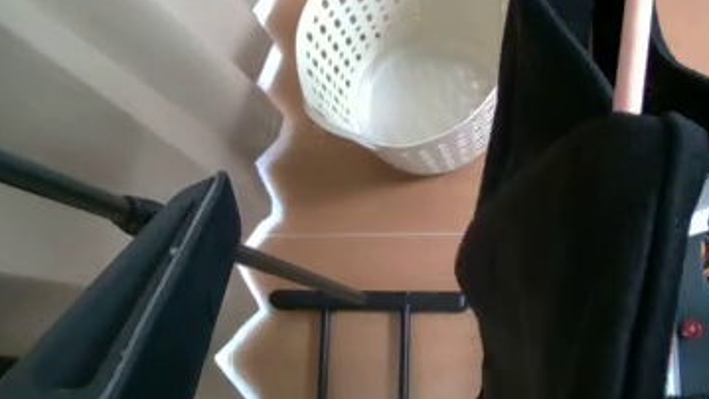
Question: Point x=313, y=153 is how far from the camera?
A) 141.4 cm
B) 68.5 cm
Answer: A

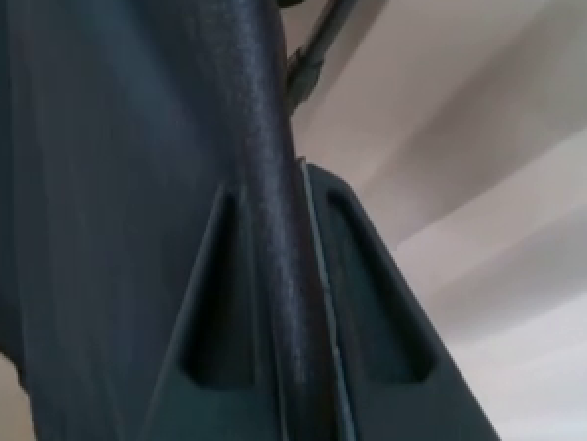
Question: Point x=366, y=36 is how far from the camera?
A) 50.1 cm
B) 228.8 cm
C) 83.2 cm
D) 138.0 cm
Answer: C

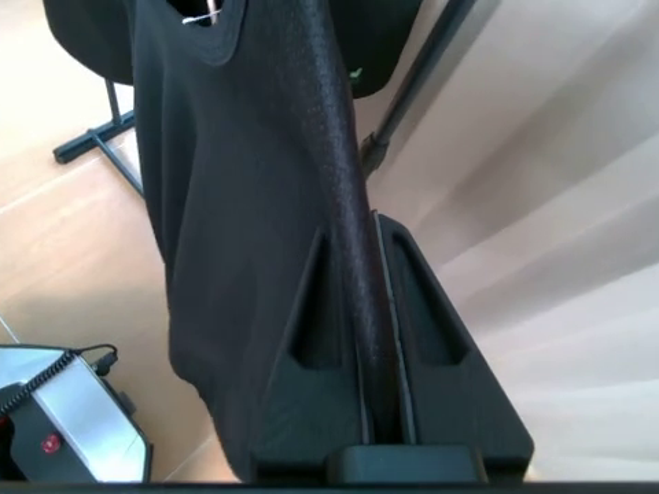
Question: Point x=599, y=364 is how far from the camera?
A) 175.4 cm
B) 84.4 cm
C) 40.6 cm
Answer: B

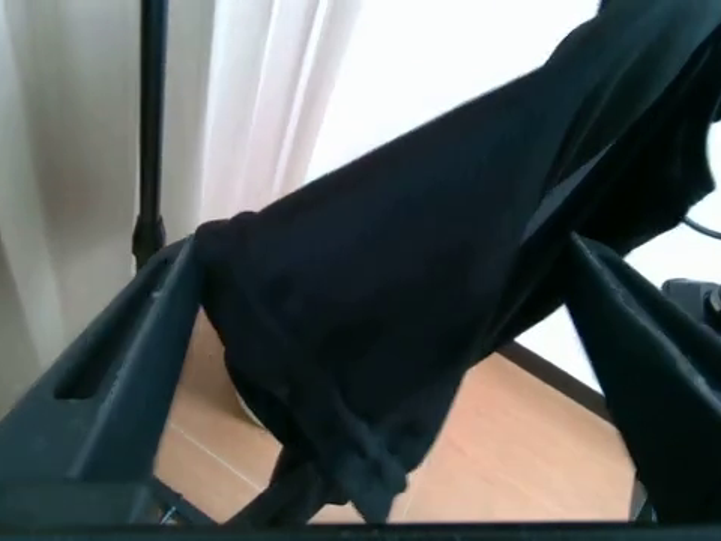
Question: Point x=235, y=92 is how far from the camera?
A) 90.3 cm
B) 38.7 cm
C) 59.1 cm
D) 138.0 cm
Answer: A

